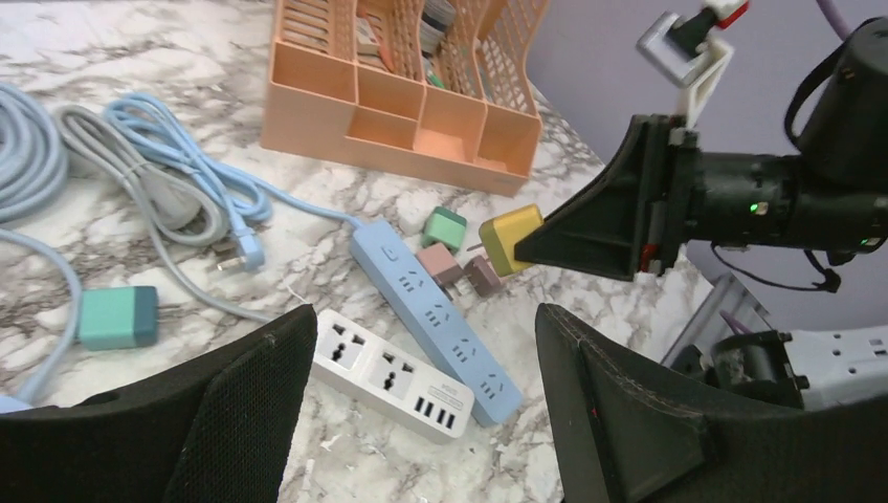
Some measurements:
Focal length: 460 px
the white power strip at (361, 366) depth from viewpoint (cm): 38
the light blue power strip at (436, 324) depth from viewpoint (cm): 43
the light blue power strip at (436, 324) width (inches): 2
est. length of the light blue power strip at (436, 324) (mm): 229
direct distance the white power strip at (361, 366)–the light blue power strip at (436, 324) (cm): 9
